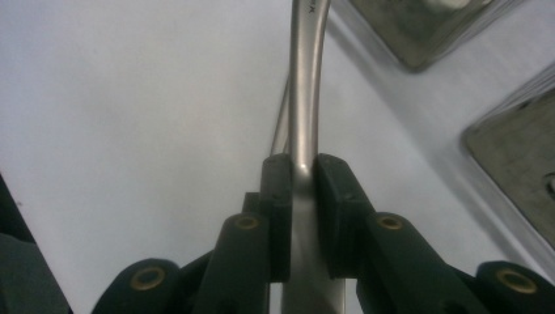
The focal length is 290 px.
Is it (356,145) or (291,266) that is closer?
(291,266)

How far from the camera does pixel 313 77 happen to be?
92 mm

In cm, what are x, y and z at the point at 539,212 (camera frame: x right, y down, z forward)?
(14.0, 3.0, 15.1)

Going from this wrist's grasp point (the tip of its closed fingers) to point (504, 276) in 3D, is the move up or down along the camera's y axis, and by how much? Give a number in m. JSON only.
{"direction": "down", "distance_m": 0.016}

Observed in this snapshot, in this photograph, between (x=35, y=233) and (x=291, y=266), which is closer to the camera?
(x=291, y=266)

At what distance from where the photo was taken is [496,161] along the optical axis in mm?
153

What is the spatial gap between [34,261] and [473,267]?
256mm

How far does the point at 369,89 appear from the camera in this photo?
18.0 centimetres

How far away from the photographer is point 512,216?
0.537 ft

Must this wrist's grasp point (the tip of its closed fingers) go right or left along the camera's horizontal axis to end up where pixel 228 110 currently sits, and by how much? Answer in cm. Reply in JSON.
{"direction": "left", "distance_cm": 4.0}

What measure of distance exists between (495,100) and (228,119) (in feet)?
0.549

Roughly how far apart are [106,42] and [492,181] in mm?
261

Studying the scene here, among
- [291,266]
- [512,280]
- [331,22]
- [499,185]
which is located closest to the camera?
[512,280]

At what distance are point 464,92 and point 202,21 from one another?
176mm

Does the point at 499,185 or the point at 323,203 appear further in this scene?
the point at 499,185

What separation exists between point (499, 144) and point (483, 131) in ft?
0.037

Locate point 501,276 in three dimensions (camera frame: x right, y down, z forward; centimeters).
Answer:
(4.3, 2.3, 5.4)

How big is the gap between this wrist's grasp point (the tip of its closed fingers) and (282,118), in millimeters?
70

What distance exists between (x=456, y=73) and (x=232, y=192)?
0.159 m

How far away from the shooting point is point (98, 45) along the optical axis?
0.626ft

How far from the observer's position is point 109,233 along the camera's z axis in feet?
0.559

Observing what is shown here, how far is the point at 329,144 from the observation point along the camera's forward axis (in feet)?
0.573

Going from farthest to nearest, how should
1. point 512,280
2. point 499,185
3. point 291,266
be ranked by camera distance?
point 499,185 → point 291,266 → point 512,280

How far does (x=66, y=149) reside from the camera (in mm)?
180

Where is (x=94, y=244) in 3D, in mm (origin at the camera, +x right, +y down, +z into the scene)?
(-109, 52, 170)

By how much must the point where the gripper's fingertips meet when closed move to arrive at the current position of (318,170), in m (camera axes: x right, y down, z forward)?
(0.004, -0.002, -0.023)

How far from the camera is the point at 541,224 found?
0.510ft
